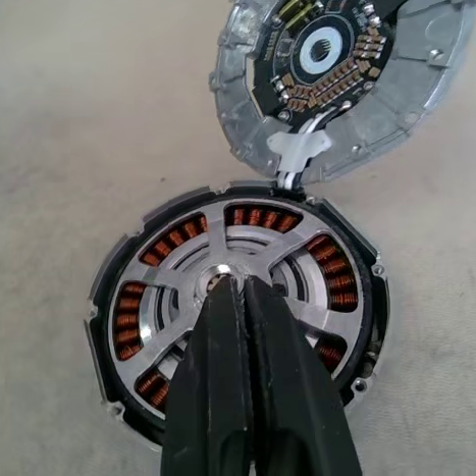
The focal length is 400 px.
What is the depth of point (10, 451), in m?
0.130
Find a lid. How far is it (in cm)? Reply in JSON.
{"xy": [326, 77], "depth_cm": 12.1}
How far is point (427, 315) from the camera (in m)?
0.124
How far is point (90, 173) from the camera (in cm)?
22.5
